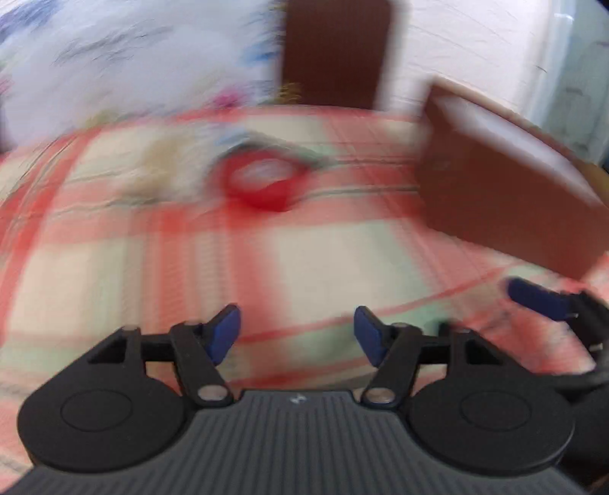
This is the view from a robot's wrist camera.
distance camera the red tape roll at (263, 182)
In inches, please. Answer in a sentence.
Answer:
The range from the camera to the red tape roll at (263, 182) is 8.3 inches.
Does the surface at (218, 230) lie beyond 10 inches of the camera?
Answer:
no
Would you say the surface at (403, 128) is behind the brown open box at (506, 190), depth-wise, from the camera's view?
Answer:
yes
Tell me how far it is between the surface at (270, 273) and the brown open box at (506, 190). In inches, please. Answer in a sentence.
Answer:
A string stretched from the surface at (270, 273) to the brown open box at (506, 190) would measure 7.5 inches.
